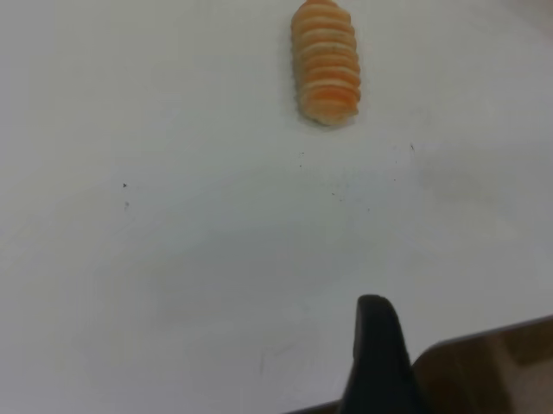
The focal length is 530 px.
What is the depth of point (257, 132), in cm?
51.0
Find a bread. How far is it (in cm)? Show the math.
Position in the image: (326, 63)
Edges: (292, 65), (358, 61)
Apparent span = sqrt((358 - 292)^2 + (65 - 61)^2) = 66 px
Actual span ≈ 6.6 cm
Depth = focal length * actual span / apparent span = 530 * 6.6 / 66 = 53.0 cm
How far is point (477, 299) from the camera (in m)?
0.432
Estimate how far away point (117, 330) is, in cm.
42.8
